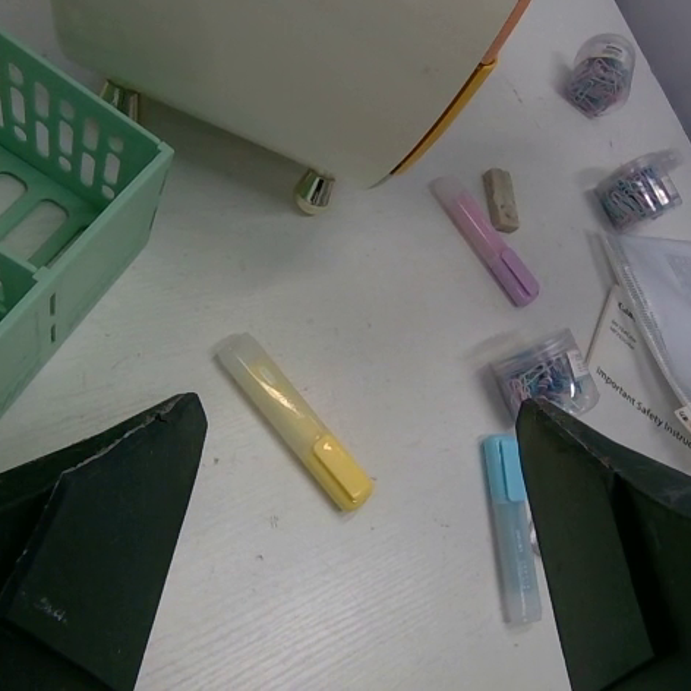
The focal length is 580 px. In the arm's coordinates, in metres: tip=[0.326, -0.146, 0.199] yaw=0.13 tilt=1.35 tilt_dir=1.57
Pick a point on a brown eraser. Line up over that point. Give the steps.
Brown eraser: at (501, 198)
Spot straight below the gripper: (200, 507)
Gap right in the picture ~ 0.207 m
Gap up in the picture ~ 0.262 m
Picture right, in the arm's axes = (cos(yaw), sin(yaw)) = (cos(0.13), sin(0.13)) = (0.992, 0.130)
Picture up, in the arm's axes = (-sin(yaw), cos(yaw)) = (-0.130, 0.992)
Move = gap right * picture right + gap up * picture up = 0.207 * (0.992, 0.130) + 0.262 * (-0.130, 0.992) = (0.171, 0.287) m
Goal = tip + move = (0.326, -0.146) + (0.171, 0.287) = (0.497, 0.141) m
Length of the move = sqrt(0.171**2 + 0.287**2) = 0.334 m
Lined up before the move (within 0.02 m)? 0.334 >= 0.02, so no
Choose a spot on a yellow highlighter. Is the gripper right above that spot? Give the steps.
Yellow highlighter: at (294, 420)
Spot straight below the gripper: (200, 507)
Gap right in the picture ~ 0.043 m
Gap up in the picture ~ 0.049 m
Picture right, in the arm's axes = (cos(yaw), sin(yaw)) = (cos(0.13), sin(0.13)) = (0.992, 0.130)
Picture up, in the arm's axes = (-sin(yaw), cos(yaw)) = (-0.130, 0.992)
Move = gap right * picture right + gap up * picture up = 0.043 * (0.992, 0.130) + 0.049 * (-0.130, 0.992) = (0.036, 0.054) m
Goal = tip + move = (0.326, -0.146) + (0.036, 0.054) = (0.362, -0.092) m
Length of the move = sqrt(0.036**2 + 0.054**2) = 0.065 m
Lined up (within 0.02 m)? 0.065 >= 0.02, so no
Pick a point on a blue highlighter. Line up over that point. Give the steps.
Blue highlighter: at (510, 530)
Spot straight below the gripper: (200, 507)
Gap right in the picture ~ 0.193 m
Gap up in the picture ~ -0.001 m
Picture right, in the arm's axes = (cos(yaw), sin(yaw)) = (cos(0.13), sin(0.13)) = (0.992, 0.130)
Picture up, in the arm's axes = (-sin(yaw), cos(yaw)) = (-0.130, 0.992)
Move = gap right * picture right + gap up * picture up = 0.193 * (0.992, 0.130) + (-0.001) * (-0.130, 0.992) = (0.192, 0.024) m
Goal = tip + move = (0.326, -0.146) + (0.192, 0.024) = (0.518, -0.122) m
Length of the move = sqrt(0.192**2 + 0.024**2) = 0.193 m
Lined up before the move (within 0.02 m)? 0.193 >= 0.02, so no
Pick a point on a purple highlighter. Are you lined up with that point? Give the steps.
Purple highlighter: at (483, 240)
Spot straight below the gripper: (200, 507)
Gap right in the picture ~ 0.183 m
Gap up in the picture ~ 0.212 m
Picture right, in the arm's axes = (cos(yaw), sin(yaw)) = (cos(0.13), sin(0.13)) = (0.992, 0.130)
Picture up, in the arm's axes = (-sin(yaw), cos(yaw)) = (-0.130, 0.992)
Move = gap right * picture right + gap up * picture up = 0.183 * (0.992, 0.130) + 0.212 * (-0.130, 0.992) = (0.154, 0.234) m
Goal = tip + move = (0.326, -0.146) + (0.154, 0.234) = (0.480, 0.088) m
Length of the move = sqrt(0.154**2 + 0.234**2) = 0.280 m
Lined up (within 0.02 m)? 0.280 >= 0.02, so no
